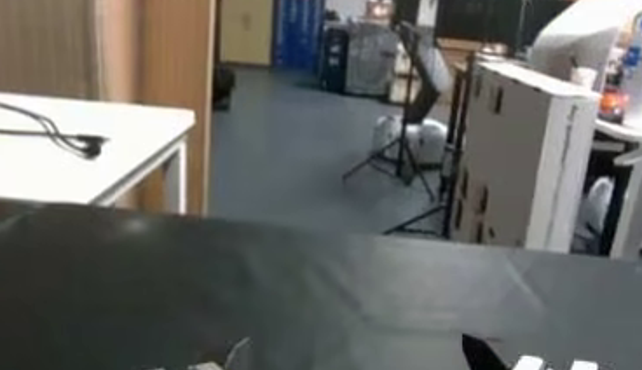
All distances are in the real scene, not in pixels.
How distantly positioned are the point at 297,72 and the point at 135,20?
512.8 centimetres

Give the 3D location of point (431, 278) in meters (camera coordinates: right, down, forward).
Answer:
(0.106, 0.089, 0.540)

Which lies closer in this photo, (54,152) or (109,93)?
(54,152)

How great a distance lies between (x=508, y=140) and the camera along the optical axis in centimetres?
151.8

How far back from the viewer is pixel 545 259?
0.604 m

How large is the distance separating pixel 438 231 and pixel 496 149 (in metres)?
1.196

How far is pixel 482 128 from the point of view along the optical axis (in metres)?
1.770

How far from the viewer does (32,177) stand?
73.6cm

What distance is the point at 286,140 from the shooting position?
13.889 ft

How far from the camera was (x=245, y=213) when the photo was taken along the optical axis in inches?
111.12

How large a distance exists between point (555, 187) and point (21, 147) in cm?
107.5

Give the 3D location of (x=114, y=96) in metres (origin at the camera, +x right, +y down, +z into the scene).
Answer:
(-0.695, -0.294, 1.963)

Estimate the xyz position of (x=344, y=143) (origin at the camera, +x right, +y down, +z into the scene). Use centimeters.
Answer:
(17.8, -30.2, 431.1)

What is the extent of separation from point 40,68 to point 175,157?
98.2 centimetres

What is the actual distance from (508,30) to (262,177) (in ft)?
5.705

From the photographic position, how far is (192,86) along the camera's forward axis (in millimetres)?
2086

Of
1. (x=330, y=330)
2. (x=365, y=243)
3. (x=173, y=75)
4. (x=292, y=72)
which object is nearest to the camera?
(x=330, y=330)

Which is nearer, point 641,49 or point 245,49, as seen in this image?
point 641,49

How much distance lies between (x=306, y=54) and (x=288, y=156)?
3.515 m

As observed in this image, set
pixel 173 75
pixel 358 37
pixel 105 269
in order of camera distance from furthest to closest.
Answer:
1. pixel 358 37
2. pixel 173 75
3. pixel 105 269

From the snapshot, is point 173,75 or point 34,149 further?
point 173,75

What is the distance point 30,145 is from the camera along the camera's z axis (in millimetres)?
862

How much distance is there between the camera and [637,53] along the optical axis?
1383mm
